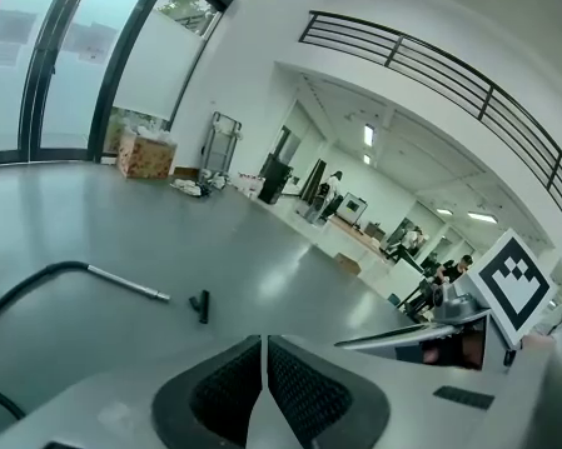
> Is it the case that the surface at x=247, y=156 is closer to the camera than the surface at x=348, y=307? True or false?
false
> Which is nearer to us in this shot, the surface at x=144, y=333 or the surface at x=267, y=195?
the surface at x=144, y=333
> Give the 3D distance separating the surface at x=247, y=156 and the surface at x=331, y=245.
7.8 ft
> Please estimate how far the surface at x=359, y=180 lies from the surface at x=267, y=195.
14.5 ft
> Pick the nearer of the surface at x=359, y=180 and the surface at x=331, y=245.
the surface at x=331, y=245
> Checking: how far is the surface at x=299, y=303 from my camera right now?
4.7 ft
> So how far is the surface at x=348, y=307 from the surface at x=144, y=333?
5.8 ft
